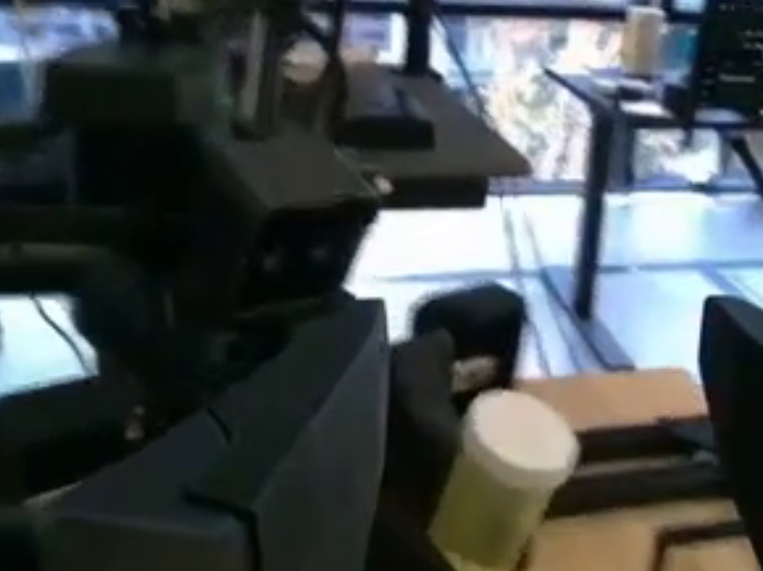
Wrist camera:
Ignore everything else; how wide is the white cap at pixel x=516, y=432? 3.0 cm.
